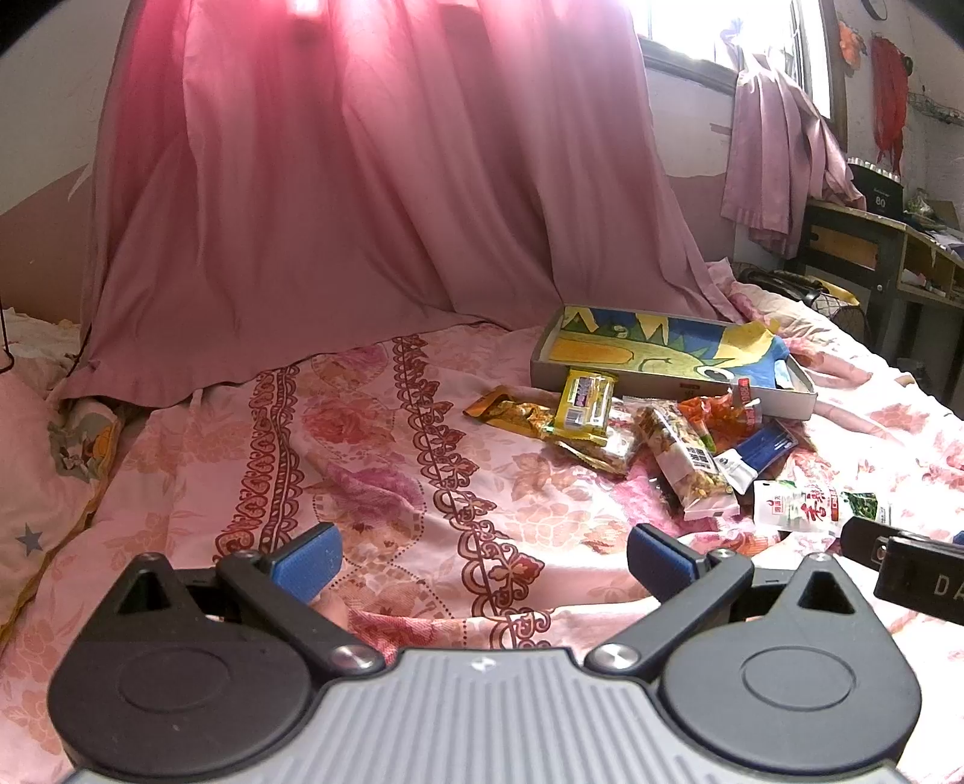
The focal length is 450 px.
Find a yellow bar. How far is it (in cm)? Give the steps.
Pixel: (586, 402)
Opposite edges: (558, 402), (610, 411)
Size in the image = √((610 - 558)² + (411 - 402)²) = 53 px
Actual size ≈ 5.3 cm
Depth = focal length · actual size / size in the image = 450 · 5.3 / 53 = 45.0 cm
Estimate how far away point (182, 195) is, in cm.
49.0
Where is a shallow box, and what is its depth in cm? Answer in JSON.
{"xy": [669, 386], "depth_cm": 47.6}
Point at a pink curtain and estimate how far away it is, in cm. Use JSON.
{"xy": [361, 180], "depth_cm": 62.4}
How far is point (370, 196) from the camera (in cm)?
64.0
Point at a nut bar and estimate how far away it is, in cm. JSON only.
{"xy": [681, 467], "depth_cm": 36.1}
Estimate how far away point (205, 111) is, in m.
0.426
